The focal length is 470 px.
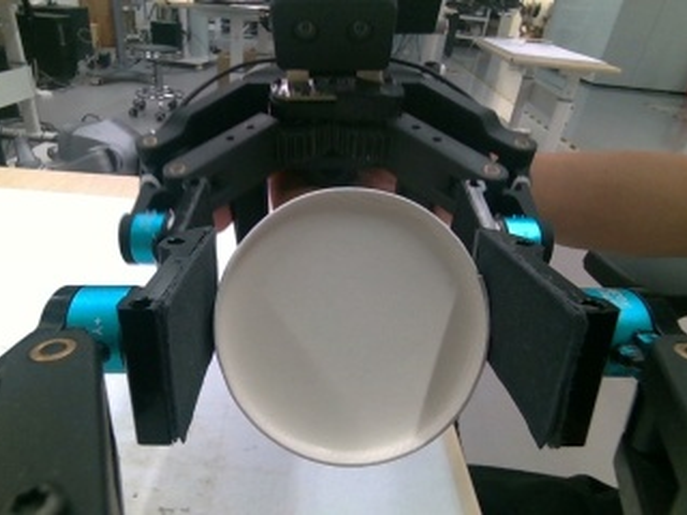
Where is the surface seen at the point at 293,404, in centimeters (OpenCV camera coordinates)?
(-1.0, 2.8, 8.8)

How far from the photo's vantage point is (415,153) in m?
0.163

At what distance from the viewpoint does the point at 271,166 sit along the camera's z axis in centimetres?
16.9

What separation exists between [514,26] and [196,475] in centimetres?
415.7

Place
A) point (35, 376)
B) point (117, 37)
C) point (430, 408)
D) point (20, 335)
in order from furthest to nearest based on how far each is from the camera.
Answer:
1. point (117, 37)
2. point (20, 335)
3. point (430, 408)
4. point (35, 376)

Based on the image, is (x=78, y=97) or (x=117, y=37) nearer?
(x=78, y=97)

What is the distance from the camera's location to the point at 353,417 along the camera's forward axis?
0.089 meters

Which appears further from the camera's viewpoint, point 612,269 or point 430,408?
point 612,269

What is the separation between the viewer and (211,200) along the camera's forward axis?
0.480ft

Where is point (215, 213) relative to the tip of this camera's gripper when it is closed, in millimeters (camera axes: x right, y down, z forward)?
(-45, -23, 49)

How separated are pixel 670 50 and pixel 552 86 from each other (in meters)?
2.678

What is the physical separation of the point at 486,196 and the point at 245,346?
9.2cm

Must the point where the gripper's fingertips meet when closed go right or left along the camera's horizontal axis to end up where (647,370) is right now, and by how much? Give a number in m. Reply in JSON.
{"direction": "right", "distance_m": 0.043}

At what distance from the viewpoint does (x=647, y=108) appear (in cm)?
506.9

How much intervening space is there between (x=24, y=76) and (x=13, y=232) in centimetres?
238.9

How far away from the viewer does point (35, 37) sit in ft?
10.030

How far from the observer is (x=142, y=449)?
10.56 inches

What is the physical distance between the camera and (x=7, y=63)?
7.439ft

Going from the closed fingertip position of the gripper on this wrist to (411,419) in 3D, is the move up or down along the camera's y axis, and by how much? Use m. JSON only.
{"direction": "down", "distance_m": 0.023}

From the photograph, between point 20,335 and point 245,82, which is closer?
point 245,82

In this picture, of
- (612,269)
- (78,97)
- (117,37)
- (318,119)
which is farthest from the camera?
(117,37)

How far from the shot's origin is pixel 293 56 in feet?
0.536

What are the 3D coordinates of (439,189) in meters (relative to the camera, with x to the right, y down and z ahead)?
(0.032, -0.023, 0.160)

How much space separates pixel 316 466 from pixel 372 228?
0.233 metres

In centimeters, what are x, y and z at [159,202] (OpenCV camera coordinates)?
(-5.7, -1.7, 13.9)

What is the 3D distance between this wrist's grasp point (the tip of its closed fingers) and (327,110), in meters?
0.081

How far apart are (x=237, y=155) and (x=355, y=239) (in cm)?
8.1
